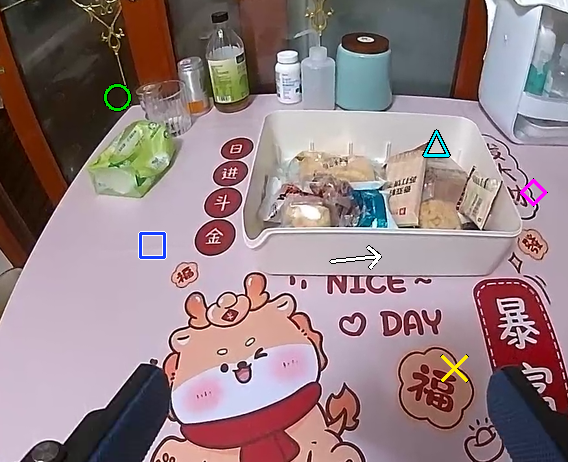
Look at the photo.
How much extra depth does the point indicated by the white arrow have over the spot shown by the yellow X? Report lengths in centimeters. 5.7
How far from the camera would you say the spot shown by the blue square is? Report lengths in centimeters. 52.4
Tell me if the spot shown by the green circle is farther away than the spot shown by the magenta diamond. yes
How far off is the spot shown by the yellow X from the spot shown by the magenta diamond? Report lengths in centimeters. 34.8
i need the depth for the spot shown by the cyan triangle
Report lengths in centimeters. 57.3
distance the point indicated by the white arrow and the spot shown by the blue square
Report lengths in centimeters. 30.0
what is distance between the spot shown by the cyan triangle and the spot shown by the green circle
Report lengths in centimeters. 72.9
